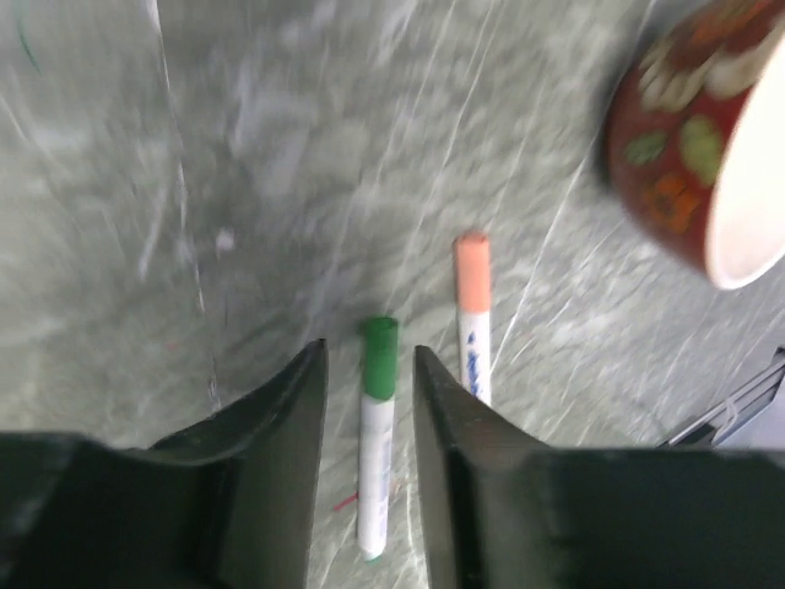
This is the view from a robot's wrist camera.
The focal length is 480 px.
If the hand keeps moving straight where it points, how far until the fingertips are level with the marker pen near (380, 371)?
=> 0.010 meters
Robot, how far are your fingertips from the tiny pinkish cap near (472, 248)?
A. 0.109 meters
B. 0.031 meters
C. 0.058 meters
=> C
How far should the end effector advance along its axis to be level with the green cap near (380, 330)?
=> 0.018 meters
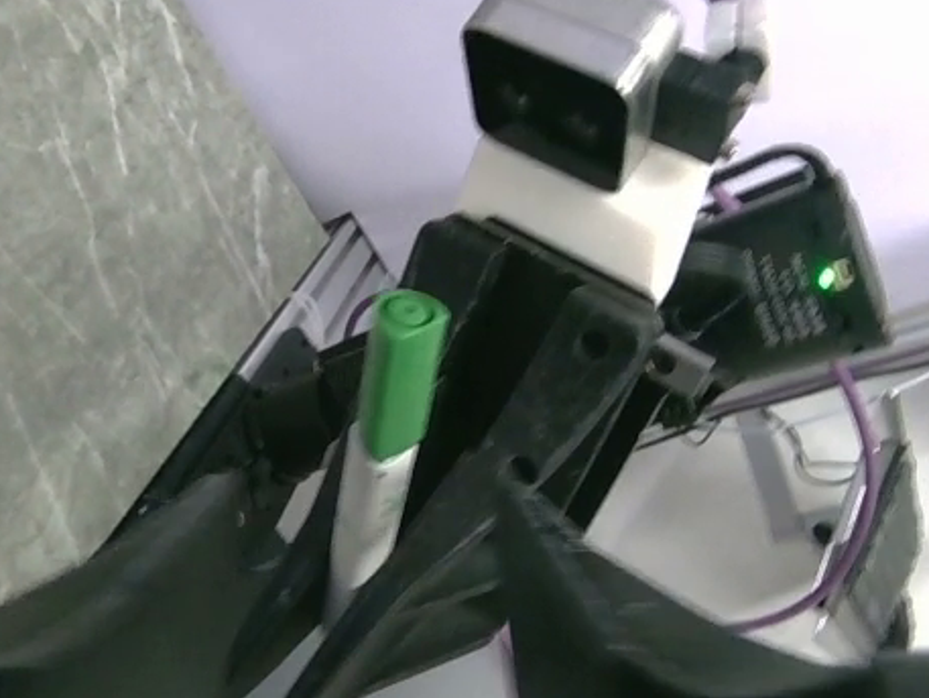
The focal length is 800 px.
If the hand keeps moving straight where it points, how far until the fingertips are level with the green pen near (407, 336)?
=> 0.007 meters
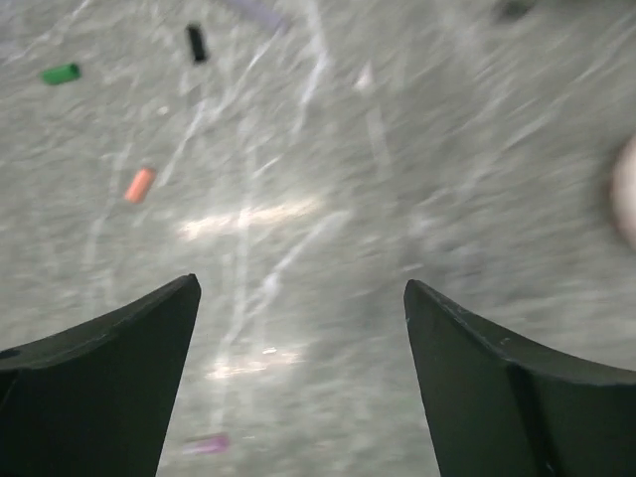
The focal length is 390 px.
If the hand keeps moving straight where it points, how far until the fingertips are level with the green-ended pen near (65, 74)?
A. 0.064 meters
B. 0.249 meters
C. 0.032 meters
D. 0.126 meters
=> B
